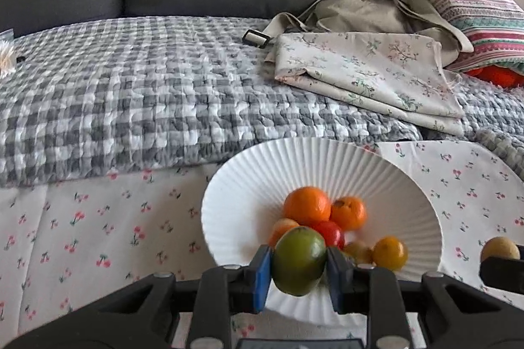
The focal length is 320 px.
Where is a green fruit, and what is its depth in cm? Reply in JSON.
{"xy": [300, 260], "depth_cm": 13.6}
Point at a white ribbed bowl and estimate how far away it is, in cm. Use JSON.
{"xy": [325, 165], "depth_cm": 34.0}
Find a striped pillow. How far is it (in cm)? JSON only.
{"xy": [486, 12], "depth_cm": 54.3}
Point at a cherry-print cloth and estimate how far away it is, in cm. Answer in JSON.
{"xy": [70, 233], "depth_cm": 24.6}
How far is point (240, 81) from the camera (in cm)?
40.0
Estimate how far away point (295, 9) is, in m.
0.719
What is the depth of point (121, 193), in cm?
29.3
